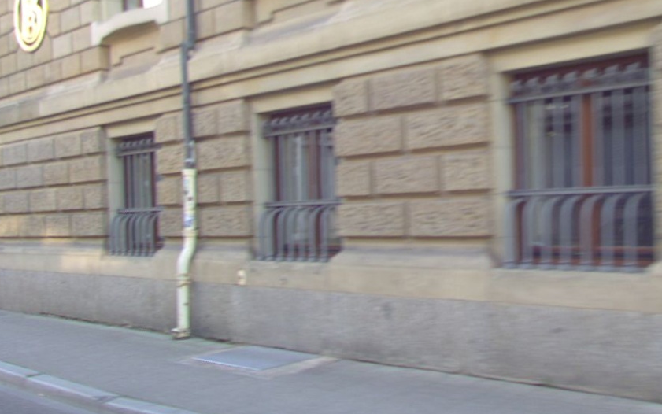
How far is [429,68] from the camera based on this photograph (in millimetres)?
6941

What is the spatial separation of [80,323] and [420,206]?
6475 millimetres

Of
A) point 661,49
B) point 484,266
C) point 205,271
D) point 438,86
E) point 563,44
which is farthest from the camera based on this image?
point 205,271

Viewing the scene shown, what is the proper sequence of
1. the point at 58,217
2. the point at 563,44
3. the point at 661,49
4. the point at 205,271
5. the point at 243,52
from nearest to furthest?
the point at 661,49 < the point at 563,44 < the point at 243,52 < the point at 205,271 < the point at 58,217

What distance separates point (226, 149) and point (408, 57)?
2.95m

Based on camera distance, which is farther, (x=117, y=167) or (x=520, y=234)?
(x=117, y=167)

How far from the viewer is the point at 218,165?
31.5ft

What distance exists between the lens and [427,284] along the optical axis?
695cm

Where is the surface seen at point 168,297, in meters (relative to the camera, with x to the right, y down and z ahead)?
(-1.99, 1.10, 10.35)

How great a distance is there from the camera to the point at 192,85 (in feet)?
32.3

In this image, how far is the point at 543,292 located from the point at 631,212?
3.03 ft

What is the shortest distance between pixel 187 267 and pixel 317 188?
84.1 inches

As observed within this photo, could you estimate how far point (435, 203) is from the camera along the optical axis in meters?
6.95

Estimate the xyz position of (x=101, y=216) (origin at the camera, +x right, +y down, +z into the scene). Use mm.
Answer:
(-3165, 129, 11831)

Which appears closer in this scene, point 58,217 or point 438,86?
point 438,86

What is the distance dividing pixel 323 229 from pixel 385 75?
2.01 m

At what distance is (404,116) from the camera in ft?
23.8

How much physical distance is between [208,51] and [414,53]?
339cm

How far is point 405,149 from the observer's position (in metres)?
7.31

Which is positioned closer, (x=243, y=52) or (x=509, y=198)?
(x=509, y=198)

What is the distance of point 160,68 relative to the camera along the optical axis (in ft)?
33.9

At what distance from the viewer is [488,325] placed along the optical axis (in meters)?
6.41

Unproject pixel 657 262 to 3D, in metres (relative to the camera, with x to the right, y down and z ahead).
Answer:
(2.47, 0.41, 5.65)
